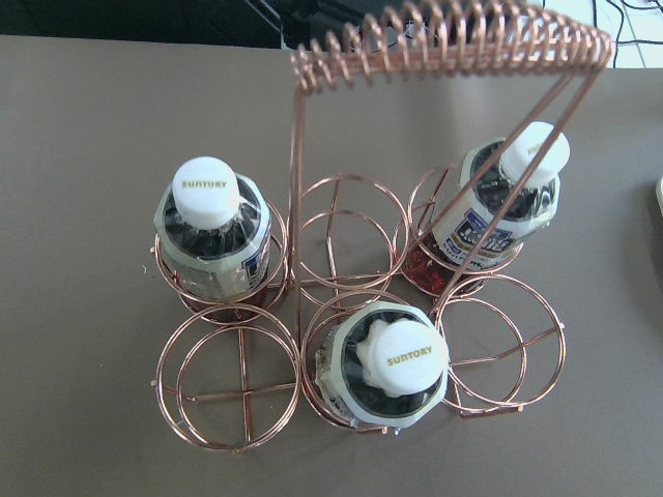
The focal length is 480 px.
Input: What depth would a depth sensor at the camera report for the surface at (633, 439)? [mm]
Output: 409 millimetres.
Input: Tell me the distance from the viewpoint to the surface at (364, 108). [mm]
Output: 516 millimetres.
Input: Which sits in front relative to the camera, the surface at (21, 19) or the surface at (41, 129)?
Output: The surface at (41, 129).
Input: please estimate depth for the surface at (177, 97)
[mm]
Output: 501 millimetres.
Input: Please give distance of the surface at (319, 193) from the surface at (177, 97). [mm]
Output: 182 millimetres.
Input: Please report the distance between the lens and the surface at (522, 424). [mm]
Output: 407 millimetres.
Input: Range to the surface at (319, 193)? [mm]
Output: 474 millimetres.
